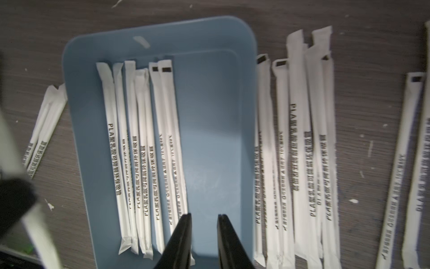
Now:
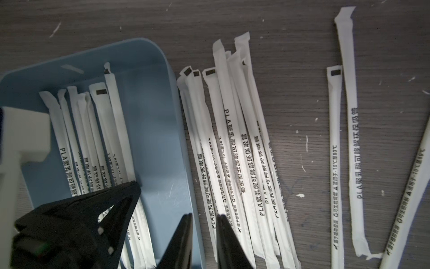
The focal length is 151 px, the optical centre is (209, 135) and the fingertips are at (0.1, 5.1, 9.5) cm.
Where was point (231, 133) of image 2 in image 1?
[294, 129]
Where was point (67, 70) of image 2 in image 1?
[135, 42]
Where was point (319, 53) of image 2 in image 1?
[401, 57]
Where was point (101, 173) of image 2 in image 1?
[149, 154]
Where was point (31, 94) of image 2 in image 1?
[89, 64]
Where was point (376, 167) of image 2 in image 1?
out of view
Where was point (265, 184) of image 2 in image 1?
[322, 185]
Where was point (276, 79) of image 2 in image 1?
[349, 79]
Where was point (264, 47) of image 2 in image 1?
[342, 44]
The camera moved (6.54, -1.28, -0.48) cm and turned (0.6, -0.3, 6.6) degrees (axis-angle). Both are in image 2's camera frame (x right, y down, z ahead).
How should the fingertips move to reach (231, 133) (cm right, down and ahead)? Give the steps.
Same point in image 1: (294, 129)
Lens distortion: small
With the camera's turn undone = (294, 129) rotated by (-0.6, 0.3, -6.6) degrees = (294, 121)
Disparity in x = 294 - 231 = 63 px
Pixels from centre = 294 - 209 = 85 px
Depth = (focal length · move right - pixels from centre · move ahead) / disparity = (151 · 6.54 - 85 · (-0.48)) / 63 = (987.54 - (-40.8)) / 63 = 1028.34 / 63 = 16.3 cm
Right of the camera ≈ 2.5 cm
Down from the camera ≈ -0.1 cm
Offset = (right, down, depth) - fingertips = (2.5, -0.1, 16.3) - (0.1, 5.1, 9.5) = (2.4, -5.2, 6.8) cm
Between the fingers? no
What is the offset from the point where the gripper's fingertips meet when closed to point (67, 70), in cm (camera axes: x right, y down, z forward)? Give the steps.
Same point in image 1: (135, 42)
Lens distortion: small
With the camera's turn undone = (135, 42) rotated by (-0.6, 0.3, -6.6) degrees = (126, 53)
Disparity in x = 126 - 67 = 59 px
Pixels from centre = 126 - 209 = -83 px
Depth = (focal length · move right - pixels from centre · move ahead) / disparity = (151 · 6.54 - (-83) · (-0.48)) / 59 = (987.54 - 39.84) / 59 = 947.7 / 59 = 16.1 cm
Right of the camera ≈ -15.2 cm
Down from the camera ≈ -6.5 cm
Offset = (right, down, depth) - fingertips = (-15.2, -6.5, 16.1) - (0.1, 5.1, 9.5) = (-15.3, -11.6, 6.6) cm
Between the fingers? no
